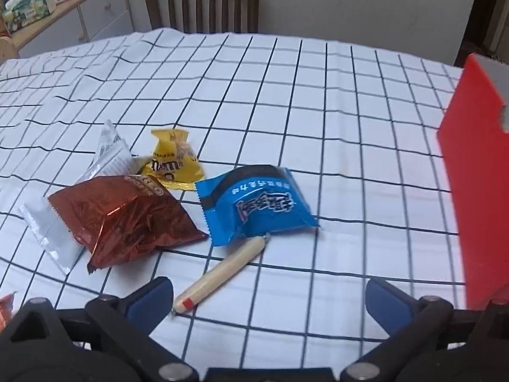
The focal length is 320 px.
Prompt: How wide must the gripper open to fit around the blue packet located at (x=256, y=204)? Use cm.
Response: 7.1 cm

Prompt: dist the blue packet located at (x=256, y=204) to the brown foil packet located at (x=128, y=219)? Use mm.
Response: 86 mm

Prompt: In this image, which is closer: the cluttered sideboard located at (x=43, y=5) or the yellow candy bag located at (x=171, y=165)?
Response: the yellow candy bag

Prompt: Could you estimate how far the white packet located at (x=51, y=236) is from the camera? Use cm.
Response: 21.3 cm

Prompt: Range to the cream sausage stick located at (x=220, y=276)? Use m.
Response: 0.210 m

